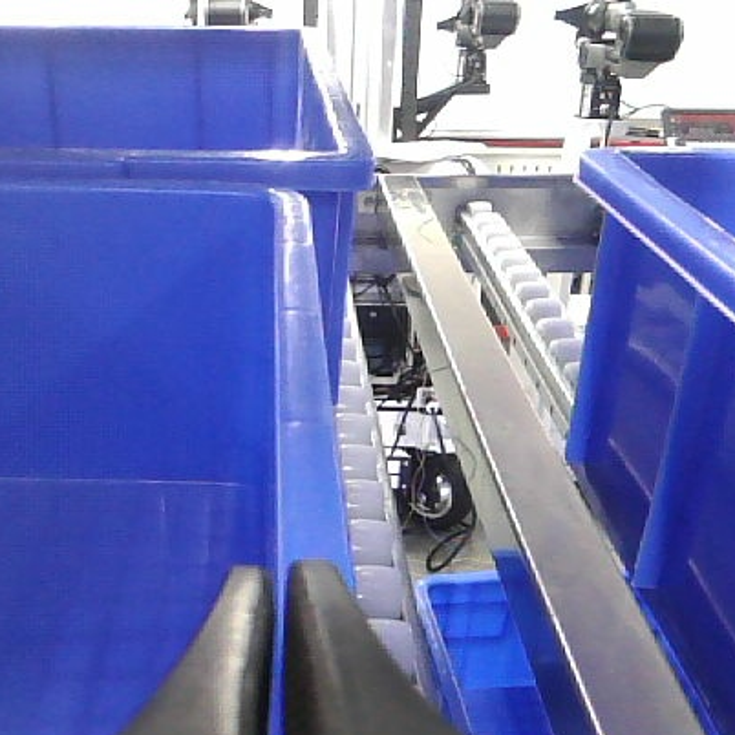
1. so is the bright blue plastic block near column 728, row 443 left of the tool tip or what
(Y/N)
N.
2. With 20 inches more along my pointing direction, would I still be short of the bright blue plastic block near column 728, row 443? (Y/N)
N.
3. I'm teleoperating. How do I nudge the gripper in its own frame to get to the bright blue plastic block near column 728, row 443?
6.5 inches right, 2.5 inches down and 7.7 inches forward.
